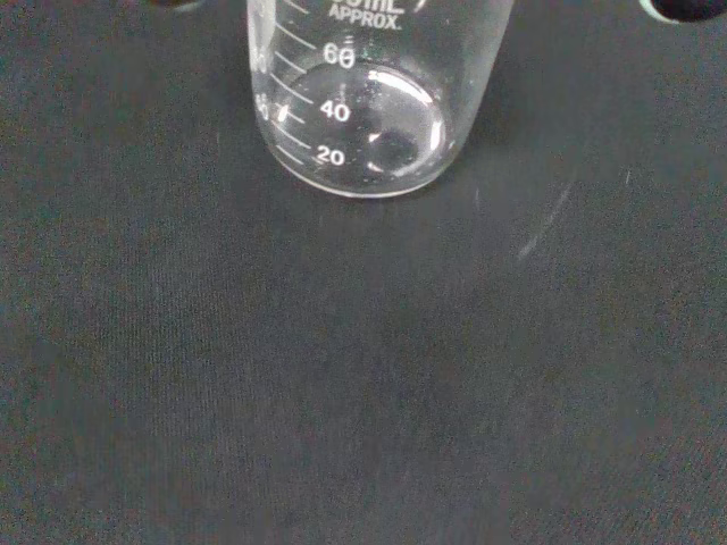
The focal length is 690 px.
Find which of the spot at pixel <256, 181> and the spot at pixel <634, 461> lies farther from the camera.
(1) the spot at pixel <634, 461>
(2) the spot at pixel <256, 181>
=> 2
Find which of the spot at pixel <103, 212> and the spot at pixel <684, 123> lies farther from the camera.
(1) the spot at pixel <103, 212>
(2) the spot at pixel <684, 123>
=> 2
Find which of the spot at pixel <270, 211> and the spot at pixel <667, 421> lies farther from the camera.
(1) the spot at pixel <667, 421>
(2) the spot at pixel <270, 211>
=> 2
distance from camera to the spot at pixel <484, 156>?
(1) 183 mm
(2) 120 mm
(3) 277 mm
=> 1
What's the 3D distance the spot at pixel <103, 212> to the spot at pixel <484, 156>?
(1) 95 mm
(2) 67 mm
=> 1
